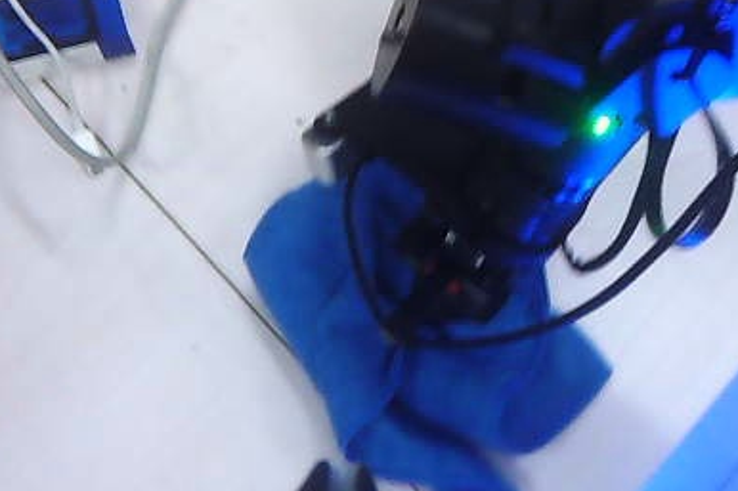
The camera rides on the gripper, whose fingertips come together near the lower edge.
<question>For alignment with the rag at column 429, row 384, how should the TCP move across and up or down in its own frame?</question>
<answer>Right 0.3 in and down 9.8 in.</answer>
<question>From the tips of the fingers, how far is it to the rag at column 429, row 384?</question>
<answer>14.1 in.</answer>
